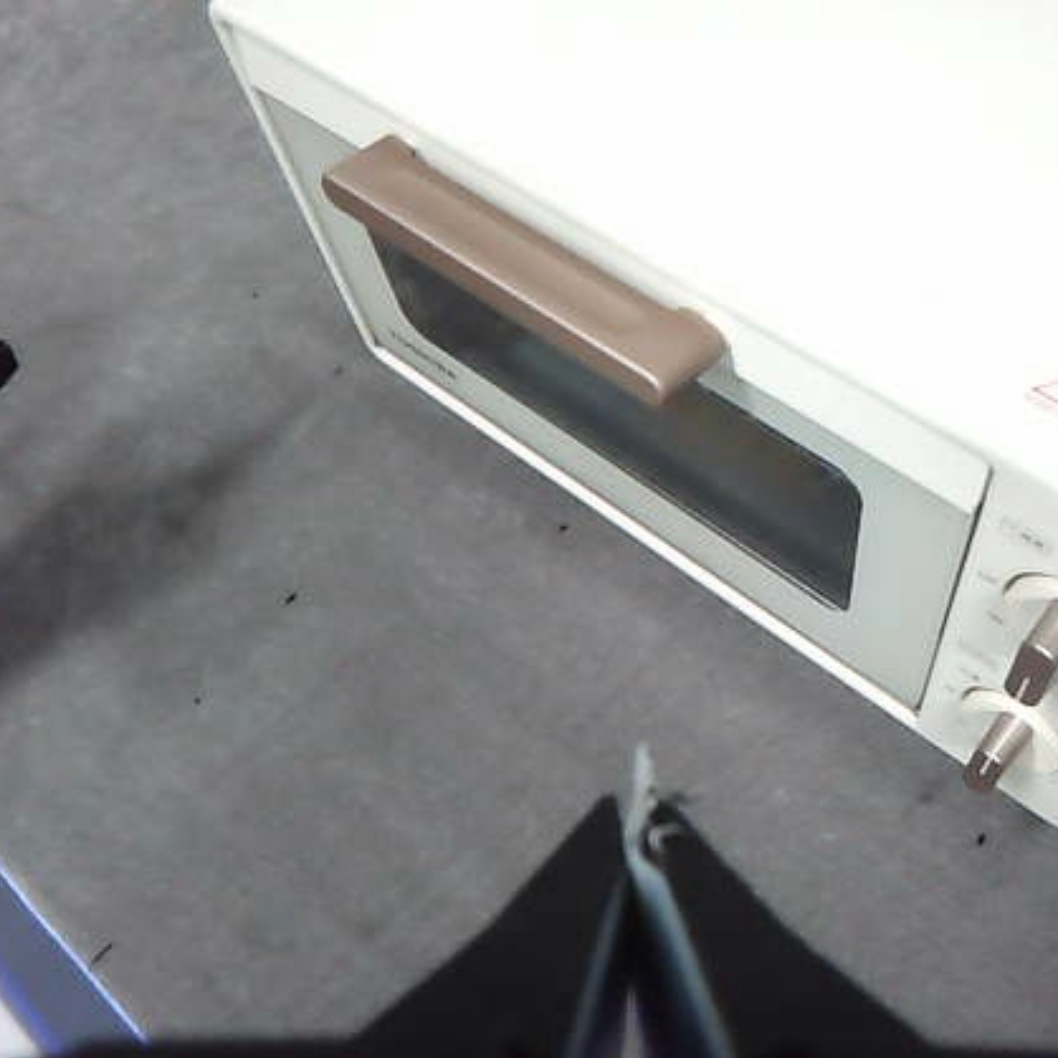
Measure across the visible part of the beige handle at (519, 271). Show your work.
Real span ≈ 2.5 cm
Edges: (496, 309), (543, 234)
Apparent span = sqrt((543 - 496)^2 + (309 - 234)^2) = 89 px
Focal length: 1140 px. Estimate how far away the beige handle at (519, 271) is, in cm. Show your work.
Depth = focal length * real span / apparent span = 1140 * 2.5 / 89 = 32.0 cm
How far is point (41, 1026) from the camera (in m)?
0.425
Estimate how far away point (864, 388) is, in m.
0.280
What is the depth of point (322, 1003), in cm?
41.7
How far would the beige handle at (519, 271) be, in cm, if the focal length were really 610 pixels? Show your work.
Depth = focal length * real span / apparent span = 610 * 2.5 / 89 = 17.1 cm
